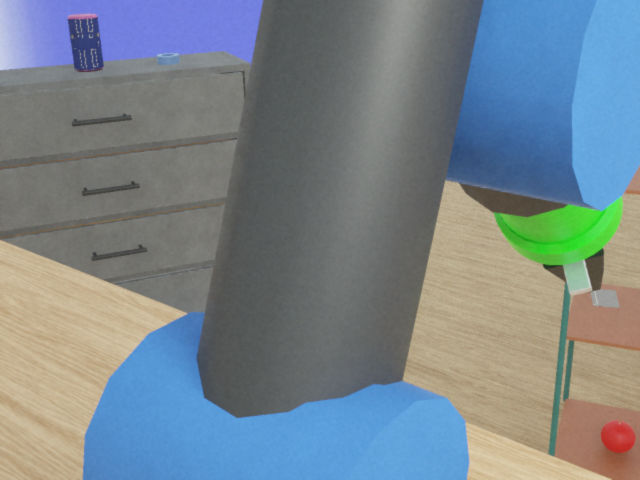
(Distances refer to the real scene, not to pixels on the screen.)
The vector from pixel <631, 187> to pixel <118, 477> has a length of 1.3 metres.
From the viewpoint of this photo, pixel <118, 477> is 0.3 metres away.
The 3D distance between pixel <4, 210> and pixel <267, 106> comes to 1.6 metres.
